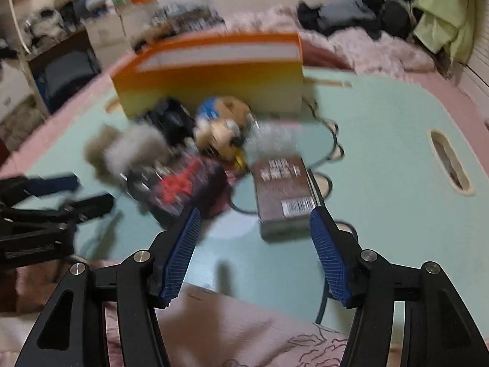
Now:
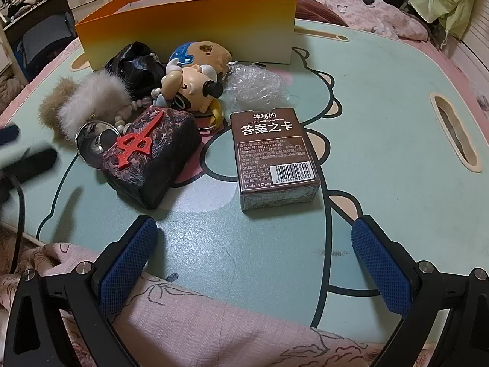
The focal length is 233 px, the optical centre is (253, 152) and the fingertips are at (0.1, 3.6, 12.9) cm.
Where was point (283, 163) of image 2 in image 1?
[292, 199]
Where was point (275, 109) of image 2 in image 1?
[287, 158]
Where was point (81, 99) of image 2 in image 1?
[126, 145]
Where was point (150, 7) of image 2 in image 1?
[179, 68]
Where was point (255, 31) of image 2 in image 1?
[270, 88]
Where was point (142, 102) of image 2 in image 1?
[176, 149]
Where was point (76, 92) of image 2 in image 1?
[121, 139]
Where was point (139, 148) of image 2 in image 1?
[181, 188]
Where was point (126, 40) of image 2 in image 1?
[157, 92]
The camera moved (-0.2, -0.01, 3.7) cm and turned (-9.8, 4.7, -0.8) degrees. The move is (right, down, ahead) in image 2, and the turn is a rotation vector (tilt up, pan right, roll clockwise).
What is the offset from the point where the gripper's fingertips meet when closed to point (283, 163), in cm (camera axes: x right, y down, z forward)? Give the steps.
In image 1: (292, 199)
Lens distortion: small
With the camera's turn undone = (292, 199) rotated by (9.8, -4.7, 0.8) degrees = (272, 159)
Shift in x = 272 - 283 = -11 px
Pixels from centre = 272 - 253 = 19 px
Depth = (focal length * move right - pixels from centre * move ahead) / shift = (233 * (-0.2) - 19 * 3.7) / (-11) = (-46.6 - 70.3) / (-11) = -116.9 / (-11) = 10.6 cm
Right of the camera = (x - centre x) * depth / focal length = (283 - 253) * 10.6 / 233 = 1.4 cm
Down from the camera = (y - centre y) * depth / focal length = (163 - 152) * 10.6 / 233 = 0.5 cm
From the fingertips = (right, down, depth) - fingertips = (1.4, 0.5, 10.6) - (0.1, 3.6, 12.9) = (1.3, -3.1, -2.3) cm
Between the fingers? no
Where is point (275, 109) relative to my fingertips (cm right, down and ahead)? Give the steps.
In image 1: (287, 158)
Lens distortion: small
With the camera's turn undone = (287, 158) rotated by (9.8, -4.7, 0.8) degrees = (268, 118)
Shift in y = 118 - 109 = 9 px, too small to triangulate
Depth: about 13.7 cm
Right of the camera = (x - centre x) * depth / focal length = (275 - 253) * 13.7 / 233 = 1.3 cm
Down from the camera = (y - centre y) * depth / focal length = (109 - 152) * 13.7 / 233 = -2.5 cm
From the fingertips = (right, down, depth) - fingertips = (1.3, -2.5, 13.7) - (0.1, 3.6, 12.9) = (1.2, -6.1, 0.8) cm
Between the fingers? no
